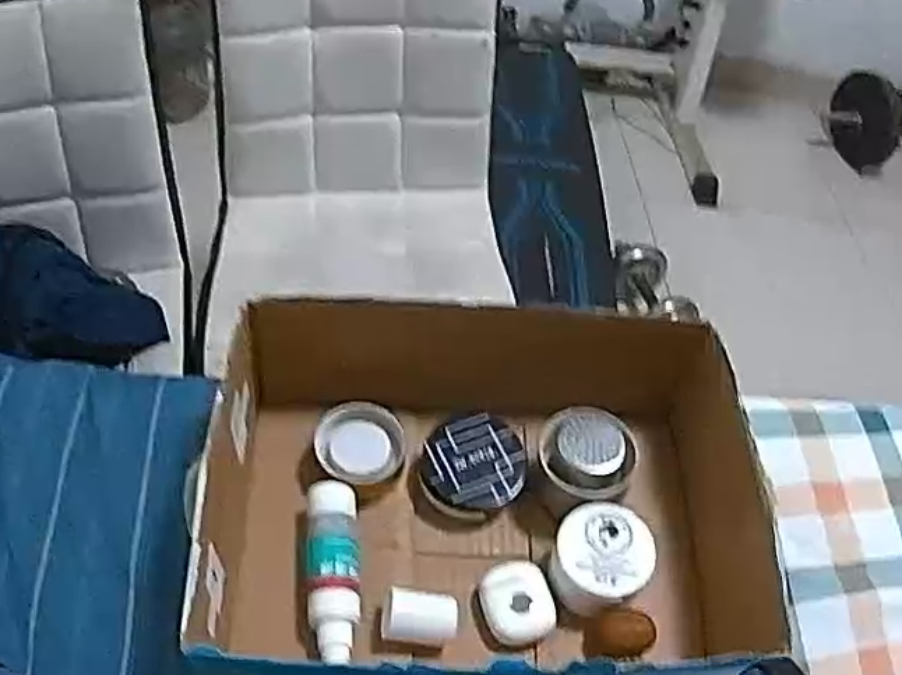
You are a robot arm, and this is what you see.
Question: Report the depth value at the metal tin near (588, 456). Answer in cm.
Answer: About 55.4 centimetres

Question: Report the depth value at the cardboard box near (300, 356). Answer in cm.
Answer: About 60.3 centimetres

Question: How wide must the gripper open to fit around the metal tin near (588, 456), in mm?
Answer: About 73 millimetres

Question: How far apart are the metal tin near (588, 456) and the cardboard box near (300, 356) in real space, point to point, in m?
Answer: About 0.211 metres

